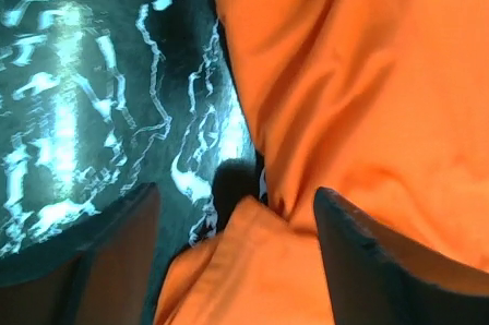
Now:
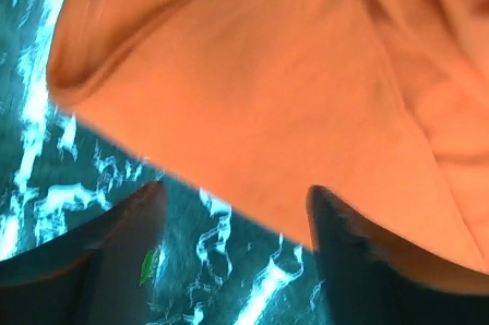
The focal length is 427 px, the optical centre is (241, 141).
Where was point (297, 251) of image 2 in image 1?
hidden
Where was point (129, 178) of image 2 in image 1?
[109, 182]
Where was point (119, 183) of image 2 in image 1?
[101, 190]
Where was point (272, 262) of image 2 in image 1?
hidden
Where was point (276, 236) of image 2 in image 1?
hidden
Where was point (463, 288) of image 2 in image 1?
on the gripper
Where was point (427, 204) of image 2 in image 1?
[394, 146]
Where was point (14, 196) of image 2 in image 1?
[11, 222]
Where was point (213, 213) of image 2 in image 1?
[195, 201]
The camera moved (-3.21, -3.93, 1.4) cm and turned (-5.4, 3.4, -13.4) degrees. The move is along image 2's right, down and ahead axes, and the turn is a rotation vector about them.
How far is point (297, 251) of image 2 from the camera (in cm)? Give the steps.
Match in image 1: hidden, so can't triangulate
Depth by eye ≈ 27.4 cm
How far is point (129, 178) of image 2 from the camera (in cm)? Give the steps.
Match in image 1: (109, 182)
Lens distortion: small
With the camera's turn undone = (109, 182) rotated by (5.4, -3.4, 13.4) degrees = (80, 107)
Shift in y = 107 − 178 = -71 px
Pixels from centre = 107 − 141 = -34 px
Depth = (focal length × move down − pixels from centre × move ahead) / shift = (427 × (-3.93) − (-34) × 1.4) / (-71) = (-1678.11 − (-47.6)) / (-71) = -1630.51 / (-71) = 23.0 cm
